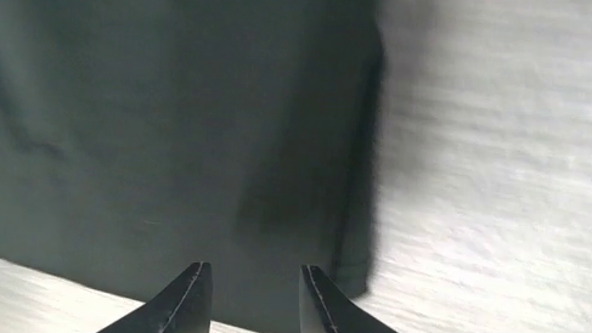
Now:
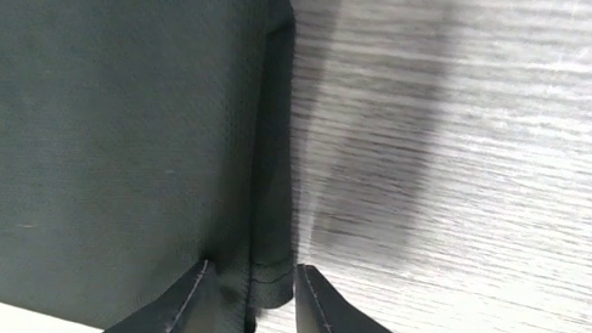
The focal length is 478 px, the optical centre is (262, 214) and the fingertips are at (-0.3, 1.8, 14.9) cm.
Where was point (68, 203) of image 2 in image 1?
[188, 202]
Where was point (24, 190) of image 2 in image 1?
[153, 193]
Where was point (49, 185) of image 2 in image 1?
[174, 188]
